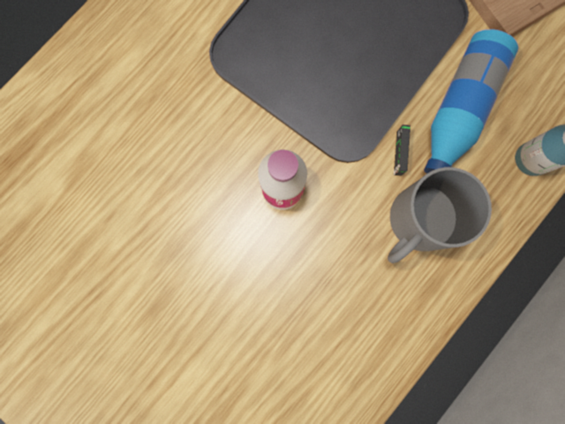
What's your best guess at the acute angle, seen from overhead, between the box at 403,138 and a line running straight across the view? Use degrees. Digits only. 84
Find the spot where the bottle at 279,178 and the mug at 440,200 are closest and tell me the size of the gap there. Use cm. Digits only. 11.1
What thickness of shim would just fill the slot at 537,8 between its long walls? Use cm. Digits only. 0.9
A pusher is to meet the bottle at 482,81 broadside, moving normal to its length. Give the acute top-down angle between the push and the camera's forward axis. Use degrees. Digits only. 64
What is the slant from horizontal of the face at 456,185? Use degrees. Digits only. 90
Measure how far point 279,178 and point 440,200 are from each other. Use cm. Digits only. 23.7
